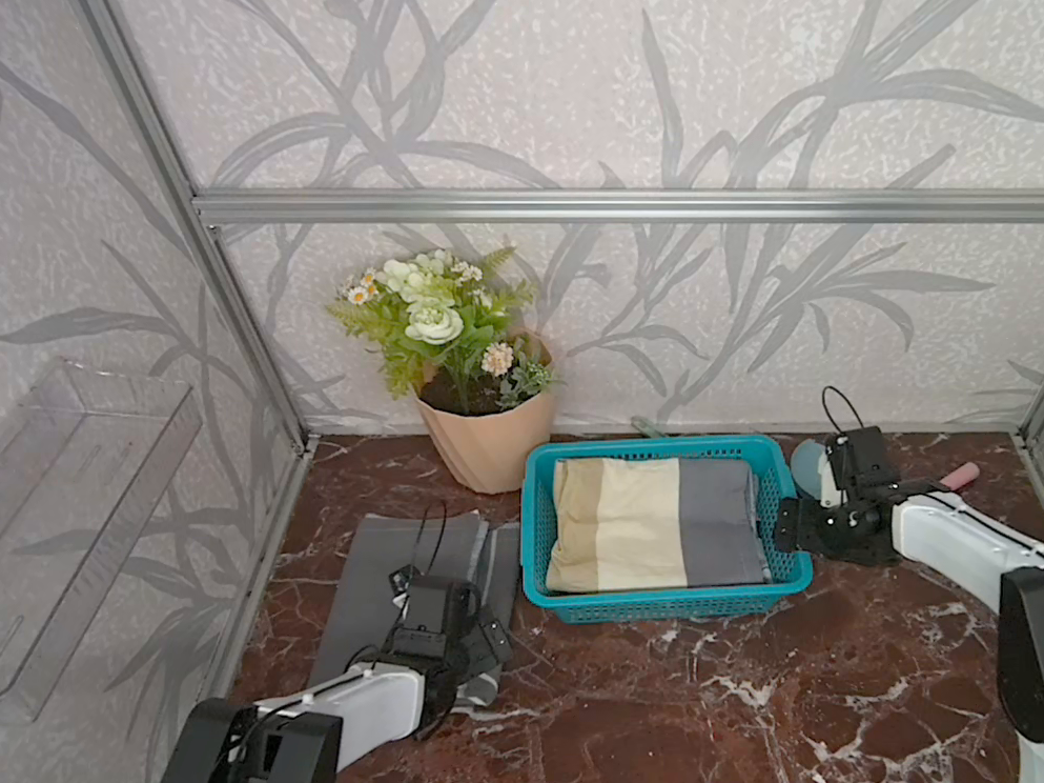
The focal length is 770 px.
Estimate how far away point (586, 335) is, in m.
1.14
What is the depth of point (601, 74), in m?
0.87
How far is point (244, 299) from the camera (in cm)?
106.3
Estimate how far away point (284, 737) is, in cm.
48.0
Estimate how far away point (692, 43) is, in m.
0.85
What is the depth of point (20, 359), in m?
0.72
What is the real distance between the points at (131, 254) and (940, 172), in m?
0.96
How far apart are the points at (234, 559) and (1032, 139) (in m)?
1.18
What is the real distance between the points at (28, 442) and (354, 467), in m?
0.49
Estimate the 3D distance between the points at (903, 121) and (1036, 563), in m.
0.59
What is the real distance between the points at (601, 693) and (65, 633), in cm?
55.1
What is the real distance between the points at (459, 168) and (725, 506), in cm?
54.4
